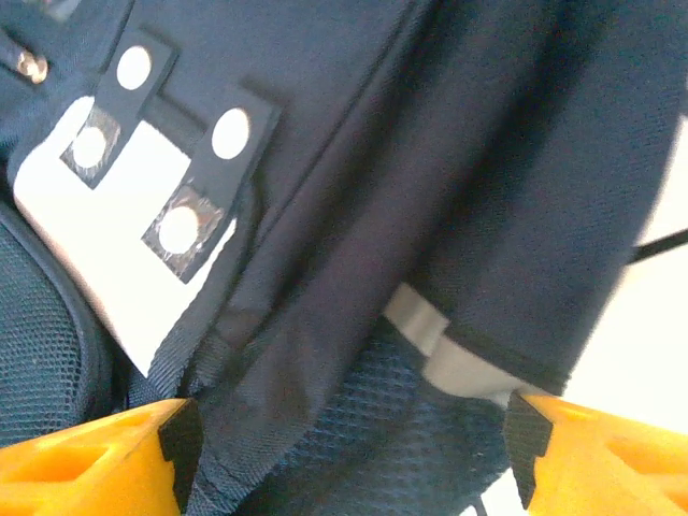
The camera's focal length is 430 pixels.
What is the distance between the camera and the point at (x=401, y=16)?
4.1 inches

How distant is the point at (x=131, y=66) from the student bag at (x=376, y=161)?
4.1 inches

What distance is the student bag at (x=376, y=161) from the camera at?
4.5 inches

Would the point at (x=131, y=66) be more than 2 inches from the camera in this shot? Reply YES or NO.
YES

